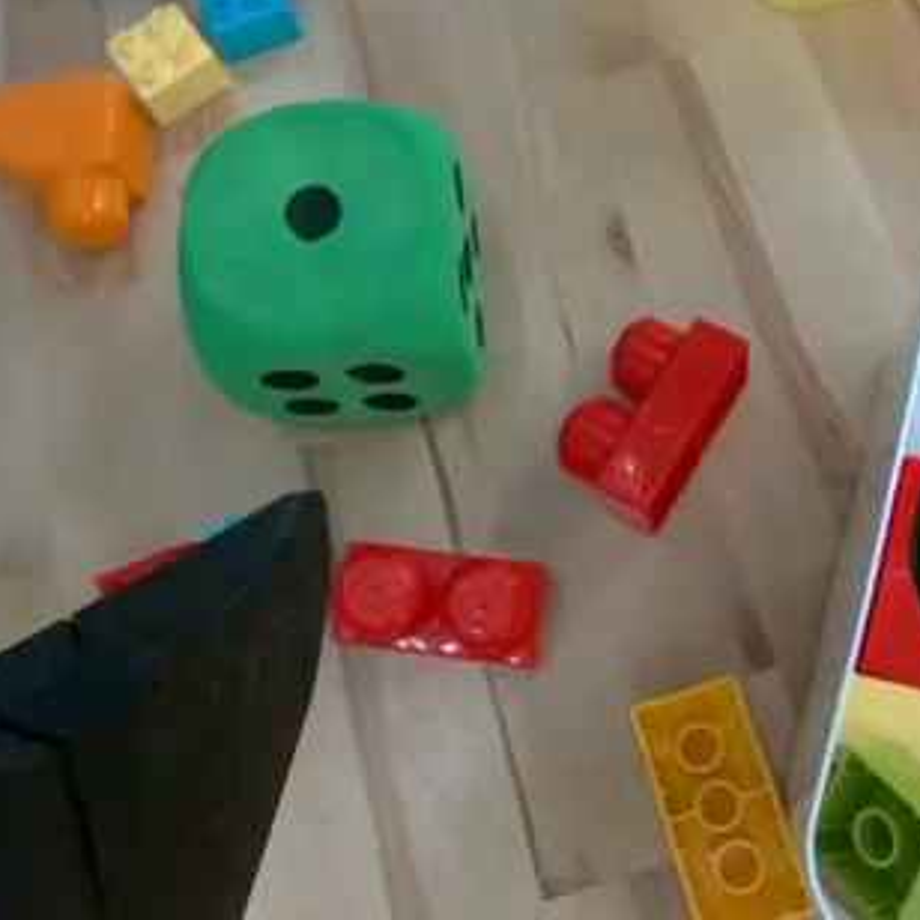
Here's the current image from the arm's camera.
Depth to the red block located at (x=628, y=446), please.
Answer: approx. 29.1 cm
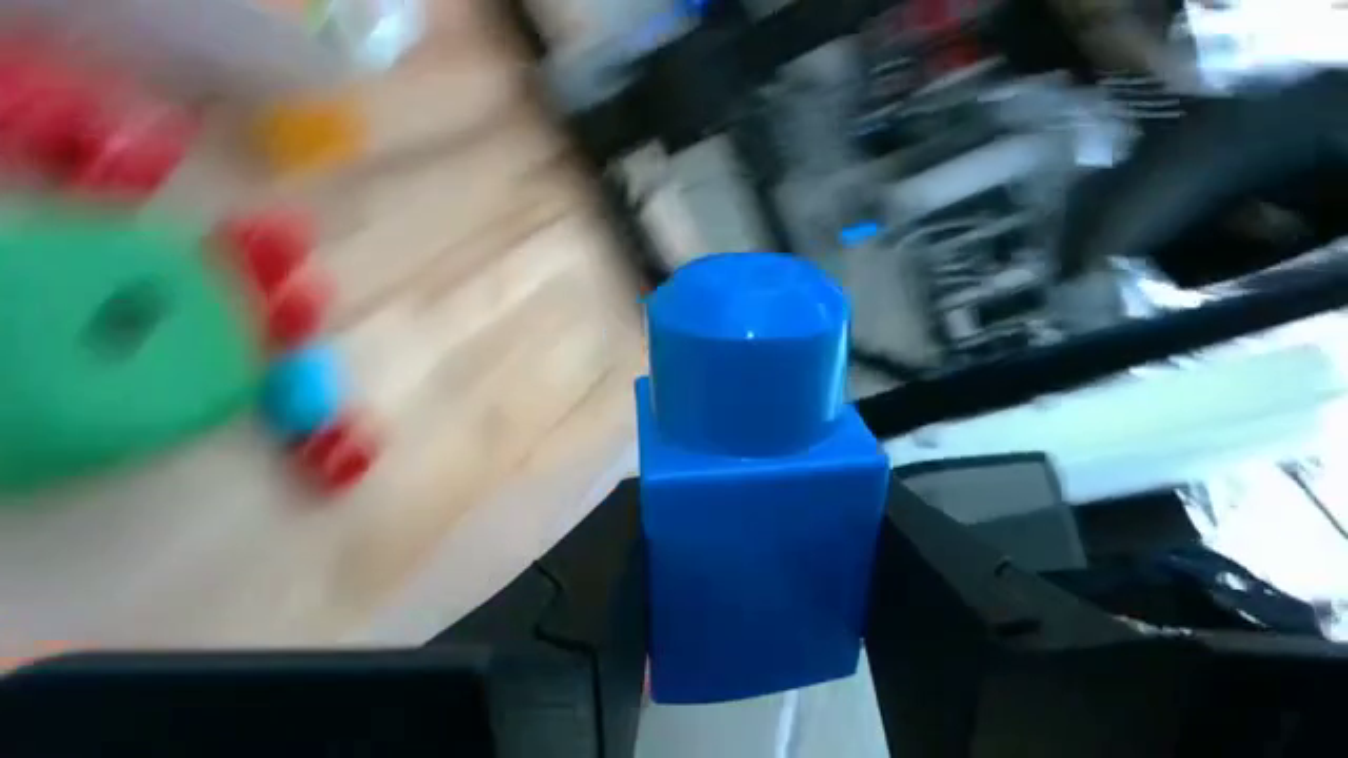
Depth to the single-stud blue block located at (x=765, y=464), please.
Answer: approx. 7.8 cm
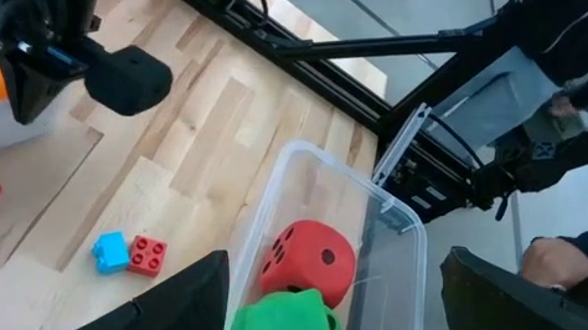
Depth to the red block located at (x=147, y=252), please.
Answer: approx. 39.8 cm
